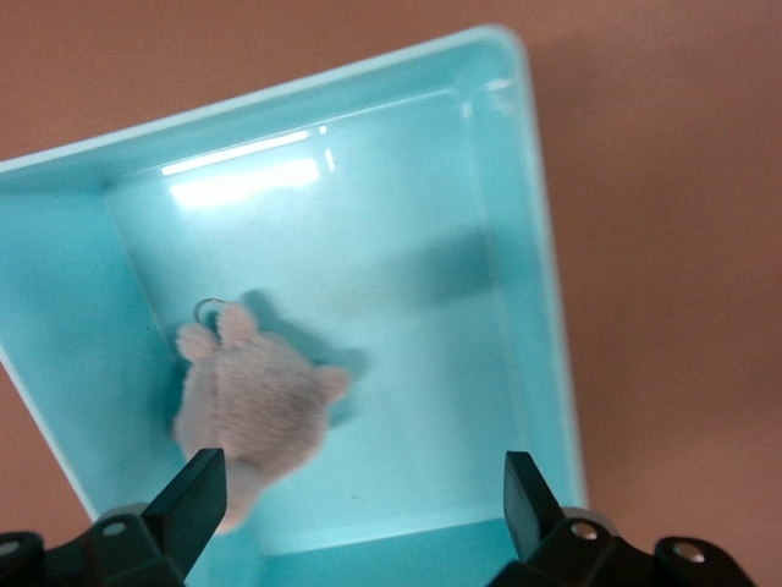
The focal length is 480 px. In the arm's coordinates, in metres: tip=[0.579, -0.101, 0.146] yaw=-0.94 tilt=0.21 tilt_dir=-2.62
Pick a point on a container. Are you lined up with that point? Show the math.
Container: pixel (538, 306)
Going straight down, the gripper lands at: (383, 328)
Gap right in the picture ≈ 0.075 m
Gap up in the picture ≈ 0.040 m
Picture right, in the arm's axes = (cos(yaw), sin(yaw)) = (cos(-0.94), sin(-0.94)) = (0.590, -0.808)
Picture up, in the arm's axes = (-sin(yaw), cos(yaw)) = (0.808, 0.590)
Move = gap right × picture right + gap up × picture up = 0.075 × (0.590, -0.808) + 0.040 × (0.808, 0.590) = (0.077, -0.037) m
New position = tip + move = (0.579, -0.101) + (0.077, -0.037) = (0.656, -0.138) m
Length of the move = √(0.077² + (-0.037)²) = 0.085 m
Lined up (within 0.02 m)? 0.085 ≥ 0.02, so no
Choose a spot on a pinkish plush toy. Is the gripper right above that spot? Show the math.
Pinkish plush toy: pixel (249, 411)
Going straight down, the gripper lands at: (383, 328)
Gap right in the picture ≈ -0.069 m
Gap up in the picture ≈ -0.024 m
Picture right, in the arm's axes = (cos(yaw), sin(yaw)) = (cos(-0.94), sin(-0.94)) = (0.590, -0.808)
Picture up, in the arm's axes = (-sin(yaw), cos(yaw)) = (0.808, 0.590)
Move = gap right × picture right + gap up × picture up = -0.069 × (0.590, -0.808) + (-0.024) × (0.808, 0.590) = (-0.060, 0.042) m
New position = tip + move = (0.579, -0.101) + (-0.060, 0.042) = (0.519, -0.059) m
Length of the move = √((-0.060)² + 0.042²) = 0.073 m
Lined up (within 0.02 m)? 0.073 ≥ 0.02, so no
